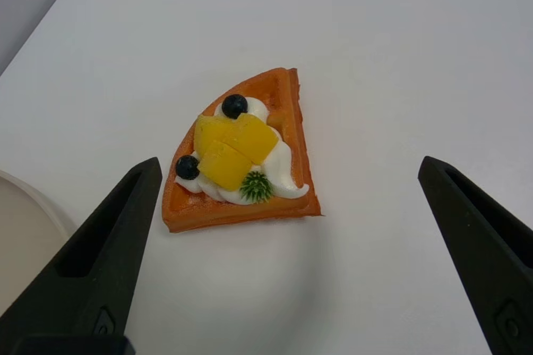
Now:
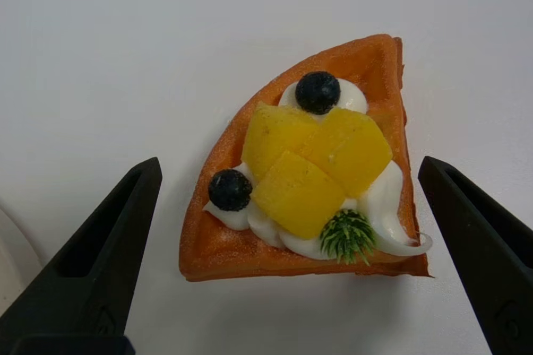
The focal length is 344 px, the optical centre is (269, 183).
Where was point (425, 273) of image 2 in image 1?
[318, 213]
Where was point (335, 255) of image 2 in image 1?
[252, 200]
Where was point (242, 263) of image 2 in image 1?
[199, 213]
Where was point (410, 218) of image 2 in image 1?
[300, 177]
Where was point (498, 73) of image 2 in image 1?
[373, 83]
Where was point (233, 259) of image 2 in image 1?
[194, 210]
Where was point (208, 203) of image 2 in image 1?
[176, 177]
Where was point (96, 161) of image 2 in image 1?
[109, 166]
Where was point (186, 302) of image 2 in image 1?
[173, 253]
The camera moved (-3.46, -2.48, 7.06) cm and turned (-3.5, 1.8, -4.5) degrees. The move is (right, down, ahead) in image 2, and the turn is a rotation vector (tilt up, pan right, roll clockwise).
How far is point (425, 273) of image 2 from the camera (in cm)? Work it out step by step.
Same point in image 1: (318, 213)
Lens distortion: small
With the camera's turn undone = (318, 213) rotated by (3.5, -1.8, 4.5) degrees = (305, 195)
Parallax in x = 305 - 425 = -120 px
Pixels from centre = 305 - 269 = 36 px
Depth = (focal length × move right - pixels from centre × move ahead) / parallax = (344 × (-3.46) - 36 × 7.06) / (-120) = (-1190.24 - 254.16) / (-120) = -1444.4 / (-120) = 12.0 cm
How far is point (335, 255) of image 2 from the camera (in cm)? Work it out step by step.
Same point in image 1: (252, 200)
Lens distortion: small
With the camera's turn undone = (252, 200) rotated by (3.5, -1.8, 4.5) degrees = (241, 177)
Parallax in x = 241 - 335 = -94 px
Pixels from centre = 241 - 269 = -28 px
Depth = (focal length × move right - pixels from centre × move ahead) / parallax = (344 × (-3.46) - (-28) × 7.06) / (-94) = (-1190.24 - (-197.68)) / (-94) = -992.56 / (-94) = 10.6 cm
